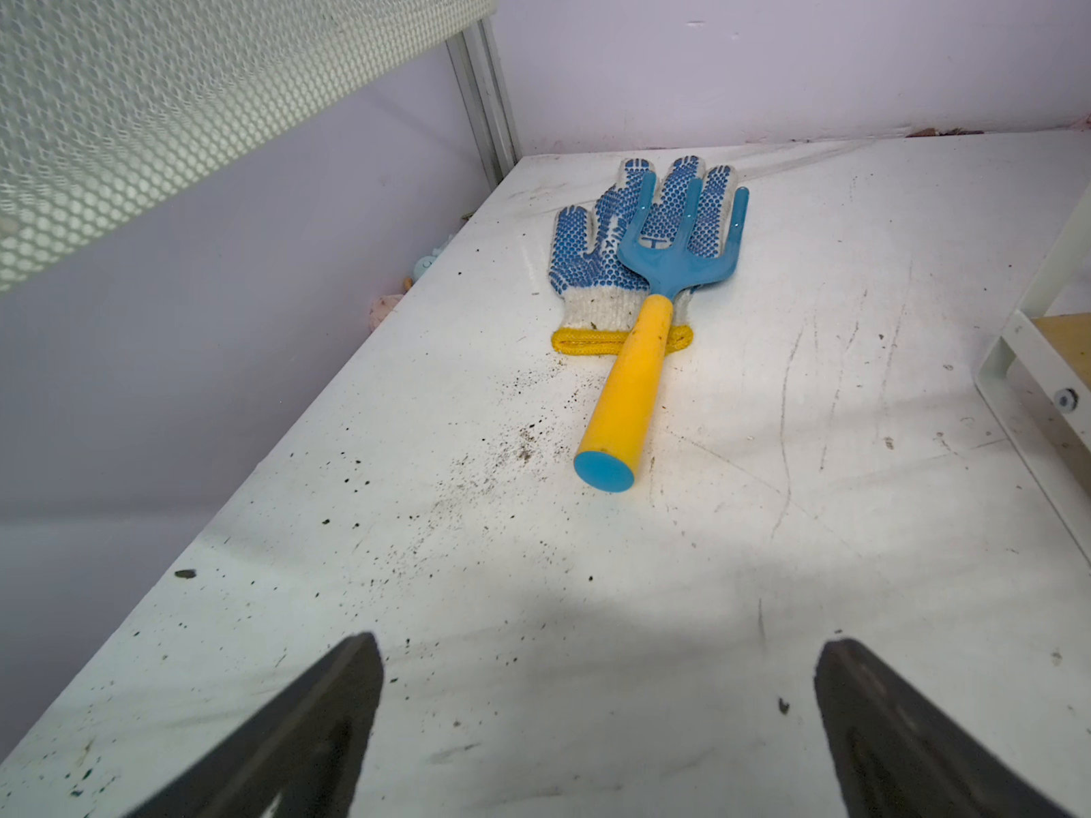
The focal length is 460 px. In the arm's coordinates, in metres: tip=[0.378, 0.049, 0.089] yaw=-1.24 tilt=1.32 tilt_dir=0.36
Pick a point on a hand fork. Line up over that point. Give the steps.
Hand fork: pixel (633, 368)
Where the gripper would land: (636, 751)
Error right in the picture ≈ 0.009 m
Error up in the picture ≈ 0.126 m
Picture right, in the arm's axes = (cos(yaw), sin(yaw)) = (cos(-1.24), sin(-1.24)) = (0.325, -0.946)
Picture up, in the arm's axes = (-sin(yaw), cos(yaw)) = (0.946, 0.325)
Move = error right × picture right + error up × picture up = 0.009 × (0.325, -0.946) + 0.126 × (0.946, 0.325) = (0.122, 0.032) m
Target = tip + move = (0.378, 0.049) + (0.122, 0.032) = (0.500, 0.081) m
Length of the move = √(0.122² + 0.032²) = 0.126 m
Lined up before moving (within 0.02 m)? 0.126 ≥ 0.02, so no
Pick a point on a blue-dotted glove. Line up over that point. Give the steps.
Blue-dotted glove: pixel (600, 240)
Where the gripper would land: (636, 751)
Error right in the picture ≈ -0.007 m
Error up in the picture ≈ 0.258 m
Picture right, in the arm's axes = (cos(yaw), sin(yaw)) = (cos(-1.24), sin(-1.24)) = (0.325, -0.946)
Picture up, in the arm's axes = (-sin(yaw), cos(yaw)) = (0.946, 0.325)
Move = error right × picture right + error up × picture up = -0.007 × (0.325, -0.946) + 0.258 × (0.946, 0.325) = (0.242, 0.090) m
Target = tip + move = (0.378, 0.049) + (0.242, 0.090) = (0.620, 0.139) m
Length of the move = √(0.242² + 0.090²) = 0.258 m
Lined up before moving (within 0.02 m)? 0.258 ≥ 0.02, so no
